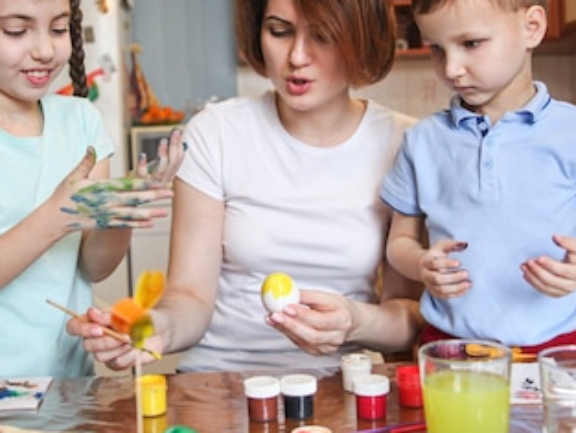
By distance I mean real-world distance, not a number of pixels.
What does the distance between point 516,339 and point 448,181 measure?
0.28 metres

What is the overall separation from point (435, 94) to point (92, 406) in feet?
13.3

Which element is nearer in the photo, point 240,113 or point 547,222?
point 547,222

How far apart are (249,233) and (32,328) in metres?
0.43

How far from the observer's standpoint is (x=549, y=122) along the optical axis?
139cm

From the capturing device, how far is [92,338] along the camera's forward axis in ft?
3.64

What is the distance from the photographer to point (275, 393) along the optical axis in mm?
1019

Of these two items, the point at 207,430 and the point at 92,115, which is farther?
the point at 92,115

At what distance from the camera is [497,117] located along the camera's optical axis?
4.75 ft

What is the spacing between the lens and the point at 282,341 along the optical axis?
1.59 meters

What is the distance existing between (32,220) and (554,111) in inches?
33.7

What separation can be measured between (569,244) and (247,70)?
3.77m

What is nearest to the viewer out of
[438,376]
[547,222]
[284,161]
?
[438,376]

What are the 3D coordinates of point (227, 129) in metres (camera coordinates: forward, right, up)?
(1.63, -0.12, 0.17)

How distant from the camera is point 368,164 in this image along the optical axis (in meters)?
1.61

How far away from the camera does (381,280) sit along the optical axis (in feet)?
5.37

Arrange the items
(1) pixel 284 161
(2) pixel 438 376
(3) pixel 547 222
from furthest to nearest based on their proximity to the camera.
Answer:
(1) pixel 284 161, (3) pixel 547 222, (2) pixel 438 376

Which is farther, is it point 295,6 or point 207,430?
point 295,6

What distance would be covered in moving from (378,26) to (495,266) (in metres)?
0.48

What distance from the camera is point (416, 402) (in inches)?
41.7

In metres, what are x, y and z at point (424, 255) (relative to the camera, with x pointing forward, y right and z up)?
(1.28, 0.20, -0.06)

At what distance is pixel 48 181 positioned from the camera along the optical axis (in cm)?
148

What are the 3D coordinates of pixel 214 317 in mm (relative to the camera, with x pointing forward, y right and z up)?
(1627, -143, -194)
